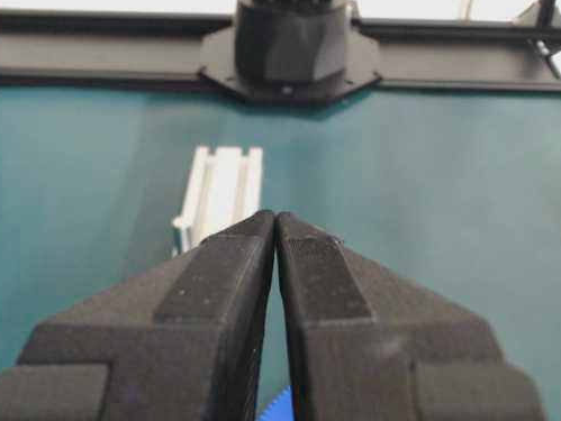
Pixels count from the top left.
> From the camera, how far is the point at (x=521, y=253)? Tell me briefly.
About 53.4 centimetres.
> what is distance of the point at (x=469, y=375) to the camera
Tell me briefly.
The point at (x=469, y=375) sits about 8.4 centimetres away.
> Guess how far the point at (x=488, y=117) is from the lens. Tell me briefly.
It's 73.3 centimetres away.
> Pick the farther one: the point at (x=494, y=159) or the point at (x=546, y=356). Tell me briefly.
The point at (x=494, y=159) sits farther back.
> How far is the point at (x=331, y=189) from me, looking through this camera? Tell me briefly.
I'd estimate 61.0 centimetres.
